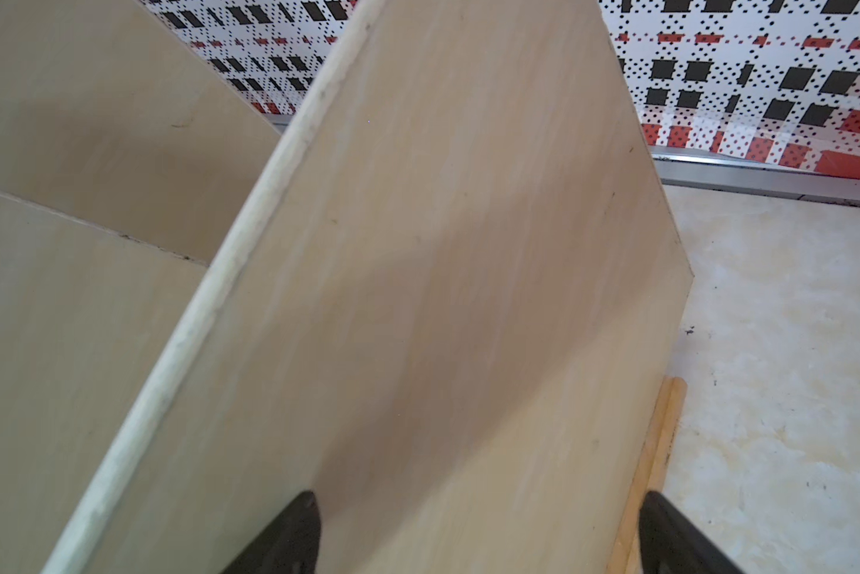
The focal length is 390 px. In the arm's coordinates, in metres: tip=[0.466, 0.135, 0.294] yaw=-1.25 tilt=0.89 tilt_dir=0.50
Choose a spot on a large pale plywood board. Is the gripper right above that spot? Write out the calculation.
Large pale plywood board: pixel (427, 367)
Spot straight below the gripper: (516, 502)
Offset right in the picture ≈ -0.017 m
Offset up in the picture ≈ 0.037 m
Picture right, in the arm's axes = (cos(yaw), sin(yaw)) = (cos(-1.25), sin(-1.25)) = (0.315, -0.949)
Picture up, in the arm's axes = (-sin(yaw), cos(yaw)) = (0.949, 0.315)
Move = offset right × picture right + offset up × picture up = -0.017 × (0.315, -0.949) + 0.037 × (0.949, 0.315) = (0.030, 0.028) m
New position = tip + move = (0.466, 0.135) + (0.030, 0.028) = (0.496, 0.163) m
Distance to move = √(0.030² + 0.028²) = 0.041 m
Lined up (within 0.02 m)? 0.041 ≥ 0.02, so no
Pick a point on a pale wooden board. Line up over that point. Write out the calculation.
Pale wooden board: pixel (43, 308)
Spot straight below the gripper: (516, 502)
Offset right in the picture ≈ -0.228 m
Offset up in the picture ≈ 0.080 m
Picture right, in the arm's axes = (cos(yaw), sin(yaw)) = (cos(-1.25), sin(-1.25)) = (0.315, -0.949)
Picture up, in the arm's axes = (-sin(yaw), cos(yaw)) = (0.949, 0.315)
Move = offset right × picture right + offset up × picture up = -0.228 × (0.315, -0.949) + 0.080 × (0.949, 0.315) = (0.004, 0.242) m
New position = tip + move = (0.466, 0.135) + (0.004, 0.242) = (0.470, 0.377) m
Distance to move = √(0.004² + 0.242²) = 0.242 m
Lined up before the move (within 0.02 m)? 0.242 ≥ 0.02, so no
